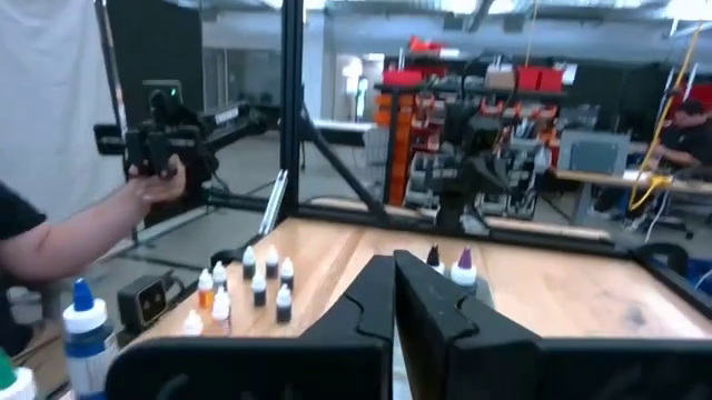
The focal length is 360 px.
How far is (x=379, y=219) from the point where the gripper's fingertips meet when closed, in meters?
0.681

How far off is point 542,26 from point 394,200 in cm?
275.1

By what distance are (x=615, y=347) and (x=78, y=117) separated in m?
2.458

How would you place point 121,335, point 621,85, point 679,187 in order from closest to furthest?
1. point 121,335
2. point 679,187
3. point 621,85

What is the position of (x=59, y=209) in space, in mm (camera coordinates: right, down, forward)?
(-1564, 46, 1886)

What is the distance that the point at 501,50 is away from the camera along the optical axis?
3.947m

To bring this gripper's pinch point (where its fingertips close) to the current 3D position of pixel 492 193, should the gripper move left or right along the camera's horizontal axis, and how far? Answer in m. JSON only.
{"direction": "right", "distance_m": 0.187}

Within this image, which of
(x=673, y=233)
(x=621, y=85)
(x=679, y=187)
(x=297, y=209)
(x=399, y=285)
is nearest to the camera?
(x=399, y=285)

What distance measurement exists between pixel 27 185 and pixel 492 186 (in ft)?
7.067

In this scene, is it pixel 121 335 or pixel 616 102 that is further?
pixel 616 102

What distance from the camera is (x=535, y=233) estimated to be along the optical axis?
771 mm

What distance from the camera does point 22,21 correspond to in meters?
1.647

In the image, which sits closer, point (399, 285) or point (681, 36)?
point (399, 285)

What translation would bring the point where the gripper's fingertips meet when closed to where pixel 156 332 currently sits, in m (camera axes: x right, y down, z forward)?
(-0.242, 0.133, 0.305)

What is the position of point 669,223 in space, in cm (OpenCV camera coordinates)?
(274.6, 20.6, 318.9)

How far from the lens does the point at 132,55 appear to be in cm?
217.0

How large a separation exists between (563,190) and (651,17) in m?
2.607

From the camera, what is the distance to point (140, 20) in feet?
7.189

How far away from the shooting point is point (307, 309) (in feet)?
1.577

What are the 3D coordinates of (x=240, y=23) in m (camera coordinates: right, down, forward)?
(-1.315, -1.980, 4.049)

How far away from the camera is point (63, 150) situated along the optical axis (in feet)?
6.131

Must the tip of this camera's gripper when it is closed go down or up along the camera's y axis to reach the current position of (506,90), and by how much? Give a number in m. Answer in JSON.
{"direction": "up", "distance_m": 0.613}

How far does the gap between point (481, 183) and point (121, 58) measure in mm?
2343

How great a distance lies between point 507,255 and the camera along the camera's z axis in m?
0.699

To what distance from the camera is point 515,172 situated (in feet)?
1.999

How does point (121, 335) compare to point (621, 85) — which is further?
point (621, 85)

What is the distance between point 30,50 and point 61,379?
203.6 cm
